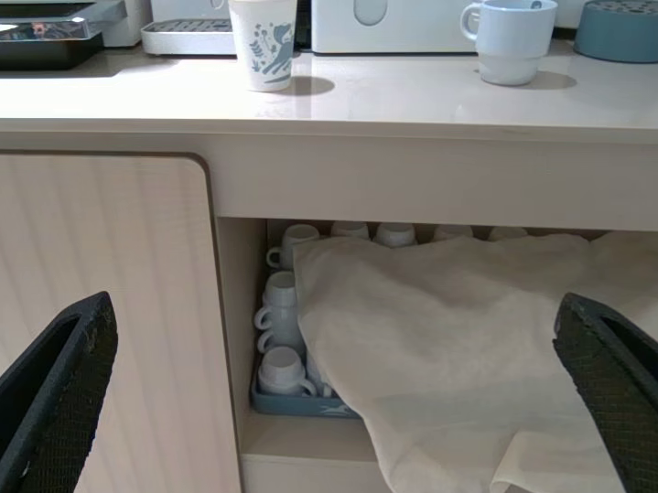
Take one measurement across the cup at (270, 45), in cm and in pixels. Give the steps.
Physical size: about 5.8 cm
Edges: (235, 45), (293, 45)
Size in the image = 293 - 235 = 58 px
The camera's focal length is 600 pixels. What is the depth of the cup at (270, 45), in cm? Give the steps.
Depth = focal length * physical size / size in the image = 600 * 5.8 / 58 = 60.0 cm
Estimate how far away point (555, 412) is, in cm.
84.1
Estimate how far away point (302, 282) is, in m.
0.90
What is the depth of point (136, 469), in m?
0.90
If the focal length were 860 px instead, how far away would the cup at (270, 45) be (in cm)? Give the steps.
Depth = focal length * physical size / size in the image = 860 * 5.8 / 58 = 86.0 cm
